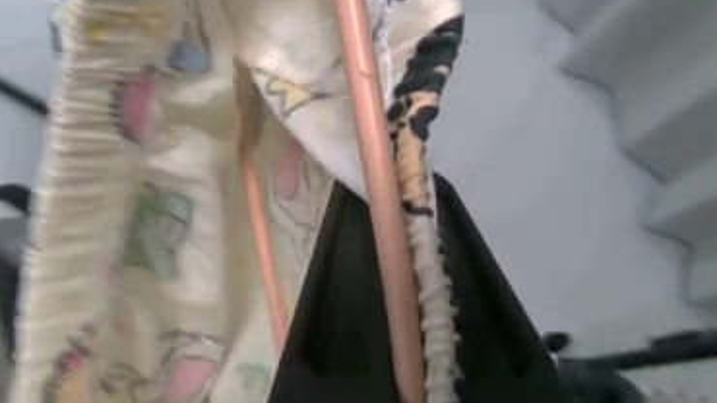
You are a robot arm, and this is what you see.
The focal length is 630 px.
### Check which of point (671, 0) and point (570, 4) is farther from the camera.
point (570, 4)

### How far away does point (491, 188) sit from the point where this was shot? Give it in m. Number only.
1.33

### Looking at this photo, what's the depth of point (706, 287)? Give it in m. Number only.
1.33

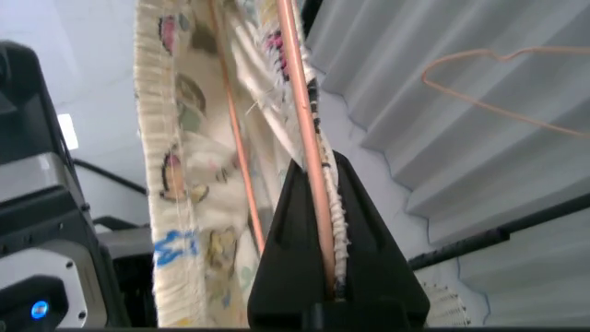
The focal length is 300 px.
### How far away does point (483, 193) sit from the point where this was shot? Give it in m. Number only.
1.16

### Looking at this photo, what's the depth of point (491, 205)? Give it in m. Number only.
1.13

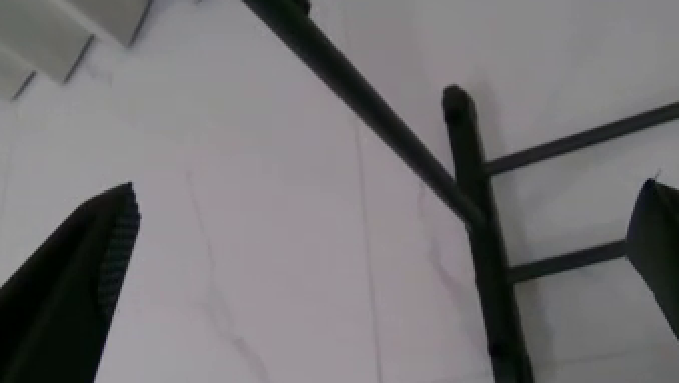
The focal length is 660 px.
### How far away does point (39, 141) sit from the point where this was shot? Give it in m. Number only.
1.32

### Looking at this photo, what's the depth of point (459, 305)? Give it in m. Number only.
0.80

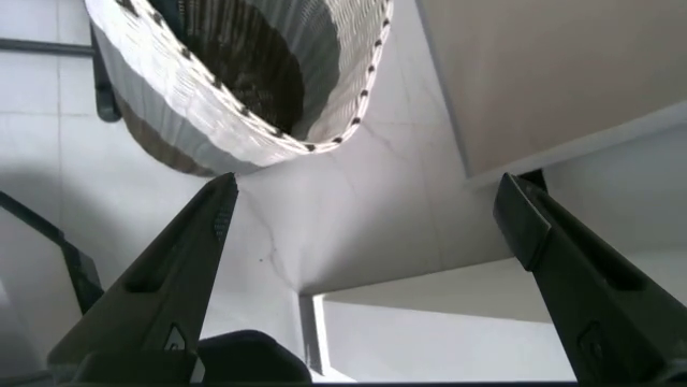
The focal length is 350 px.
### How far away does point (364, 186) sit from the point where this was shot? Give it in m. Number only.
0.86

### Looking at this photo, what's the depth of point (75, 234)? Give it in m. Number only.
0.59

